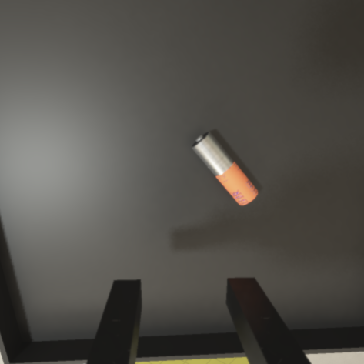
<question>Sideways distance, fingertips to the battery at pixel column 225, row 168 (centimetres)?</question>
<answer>2.7 cm to the right, roughly.</answer>
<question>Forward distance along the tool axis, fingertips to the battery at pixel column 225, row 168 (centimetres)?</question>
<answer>Something like 4.1 cm.</answer>
